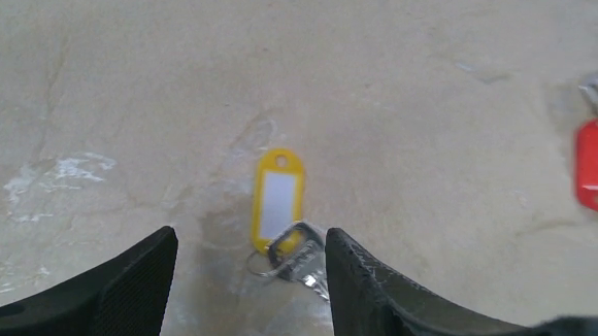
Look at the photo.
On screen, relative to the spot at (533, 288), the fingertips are higher.
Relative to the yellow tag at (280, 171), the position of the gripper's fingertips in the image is lower.
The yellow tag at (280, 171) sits 5 cm from the gripper's fingertips.
